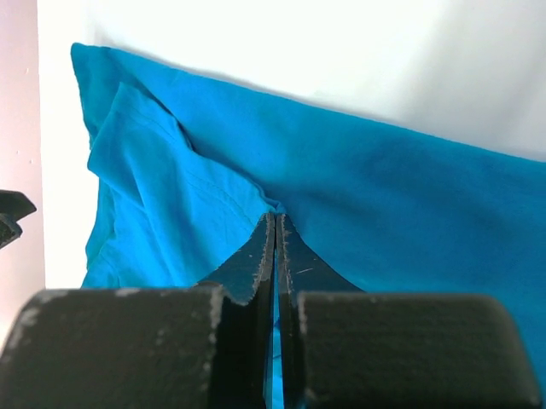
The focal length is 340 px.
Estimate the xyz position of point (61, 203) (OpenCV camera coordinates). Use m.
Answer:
(-0.239, -0.004, 0.368)

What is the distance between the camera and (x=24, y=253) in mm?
447

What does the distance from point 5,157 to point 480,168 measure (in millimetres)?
485

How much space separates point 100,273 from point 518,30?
314 millimetres

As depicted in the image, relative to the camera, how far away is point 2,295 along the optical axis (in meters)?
0.463

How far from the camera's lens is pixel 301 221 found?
6.64 inches

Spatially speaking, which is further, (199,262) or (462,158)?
(199,262)

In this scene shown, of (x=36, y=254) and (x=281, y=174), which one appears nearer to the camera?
(x=281, y=174)

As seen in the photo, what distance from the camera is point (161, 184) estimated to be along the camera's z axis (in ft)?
0.755

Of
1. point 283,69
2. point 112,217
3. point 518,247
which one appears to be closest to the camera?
point 518,247

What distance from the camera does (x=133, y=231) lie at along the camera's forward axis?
267mm

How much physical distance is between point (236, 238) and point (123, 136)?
0.132 meters

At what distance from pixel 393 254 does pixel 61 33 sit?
35.4 cm

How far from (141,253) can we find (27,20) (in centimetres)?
29.3

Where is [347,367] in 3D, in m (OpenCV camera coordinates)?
(0.007, 0.016, 0.033)

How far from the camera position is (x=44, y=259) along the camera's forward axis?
1.515 feet

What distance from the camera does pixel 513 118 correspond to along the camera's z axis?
10.8 cm

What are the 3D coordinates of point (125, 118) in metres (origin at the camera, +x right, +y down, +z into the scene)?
(-0.113, -0.067, 0.249)

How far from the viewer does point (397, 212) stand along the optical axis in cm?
15.0

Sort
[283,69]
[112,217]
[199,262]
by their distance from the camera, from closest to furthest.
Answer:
1. [283,69]
2. [199,262]
3. [112,217]

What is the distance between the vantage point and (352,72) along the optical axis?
141 millimetres

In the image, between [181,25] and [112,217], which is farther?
[112,217]

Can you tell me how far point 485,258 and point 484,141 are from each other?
4.7 cm
